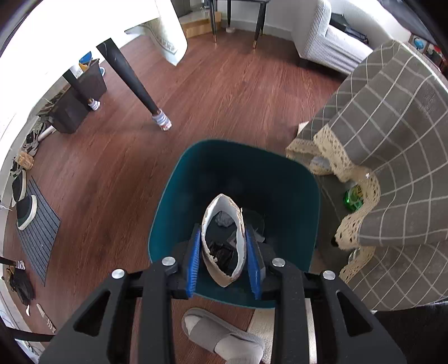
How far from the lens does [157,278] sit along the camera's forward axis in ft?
0.204

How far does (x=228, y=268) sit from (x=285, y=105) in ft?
2.269

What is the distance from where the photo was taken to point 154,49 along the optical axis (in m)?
0.942

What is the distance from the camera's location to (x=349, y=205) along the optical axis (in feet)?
1.183

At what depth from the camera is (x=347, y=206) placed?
37.3cm

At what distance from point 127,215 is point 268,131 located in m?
0.584

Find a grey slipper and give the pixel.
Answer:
(221, 336)

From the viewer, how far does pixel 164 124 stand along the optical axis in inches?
23.25

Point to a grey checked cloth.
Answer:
[397, 139]

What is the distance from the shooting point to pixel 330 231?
0.371m

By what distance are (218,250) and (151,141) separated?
460 millimetres

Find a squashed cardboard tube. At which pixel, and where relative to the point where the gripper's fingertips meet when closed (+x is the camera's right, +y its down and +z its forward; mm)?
(222, 240), offset (0, 120, 338)

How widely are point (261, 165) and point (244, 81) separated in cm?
65.9

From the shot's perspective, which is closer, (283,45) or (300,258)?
(300,258)

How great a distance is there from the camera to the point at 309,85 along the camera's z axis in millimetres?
756

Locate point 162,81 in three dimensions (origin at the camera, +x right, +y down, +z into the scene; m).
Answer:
(-0.319, -0.551, 0.749)

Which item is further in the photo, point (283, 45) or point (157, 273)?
point (283, 45)

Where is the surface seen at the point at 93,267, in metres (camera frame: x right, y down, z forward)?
(-0.455, 0.286, 0.426)

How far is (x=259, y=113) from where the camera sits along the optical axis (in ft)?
2.138

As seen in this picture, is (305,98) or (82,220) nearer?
(82,220)

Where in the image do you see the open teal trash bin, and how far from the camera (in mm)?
(179, 195), 281 mm
